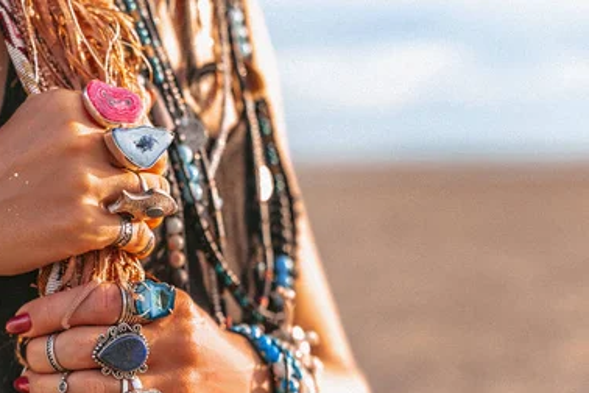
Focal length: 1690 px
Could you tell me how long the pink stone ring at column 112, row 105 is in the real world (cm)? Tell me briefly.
Probably 2.8 centimetres.
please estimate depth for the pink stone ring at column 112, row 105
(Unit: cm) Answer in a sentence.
That's 76.4 centimetres.
